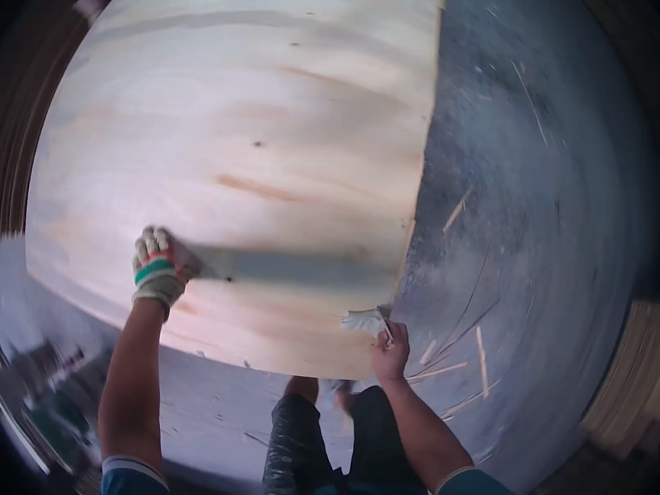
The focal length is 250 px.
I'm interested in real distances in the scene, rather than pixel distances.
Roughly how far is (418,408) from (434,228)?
0.933 m

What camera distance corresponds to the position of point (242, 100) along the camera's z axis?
1.514ft

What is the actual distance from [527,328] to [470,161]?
1289mm

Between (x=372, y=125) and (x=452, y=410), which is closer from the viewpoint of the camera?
(x=372, y=125)

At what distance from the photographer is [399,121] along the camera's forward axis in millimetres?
530

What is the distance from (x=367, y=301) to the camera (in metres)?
0.566

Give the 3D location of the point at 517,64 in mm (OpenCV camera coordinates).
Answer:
(1526, -1501, 1218)

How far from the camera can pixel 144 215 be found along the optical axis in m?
0.452

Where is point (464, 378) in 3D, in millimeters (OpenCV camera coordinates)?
(869, 870, 1324)

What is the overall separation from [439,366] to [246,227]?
133.3cm

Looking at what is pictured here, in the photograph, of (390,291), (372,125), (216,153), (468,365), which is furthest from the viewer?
(468,365)

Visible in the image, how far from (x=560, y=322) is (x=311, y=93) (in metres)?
2.461

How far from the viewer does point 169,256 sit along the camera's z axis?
0.442 m

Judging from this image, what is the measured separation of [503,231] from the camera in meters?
1.254

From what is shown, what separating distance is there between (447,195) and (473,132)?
0.458 meters

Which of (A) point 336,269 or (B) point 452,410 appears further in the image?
(B) point 452,410

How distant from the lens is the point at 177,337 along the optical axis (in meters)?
0.516

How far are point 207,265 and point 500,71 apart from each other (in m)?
2.100

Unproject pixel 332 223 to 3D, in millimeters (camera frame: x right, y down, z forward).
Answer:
(5, -51, 535)

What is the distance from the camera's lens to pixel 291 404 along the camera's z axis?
61.4 centimetres

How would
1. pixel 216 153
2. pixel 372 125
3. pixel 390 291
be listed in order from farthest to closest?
pixel 390 291, pixel 372 125, pixel 216 153

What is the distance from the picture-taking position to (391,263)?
57.0cm

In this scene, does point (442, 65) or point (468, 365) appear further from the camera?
point (468, 365)
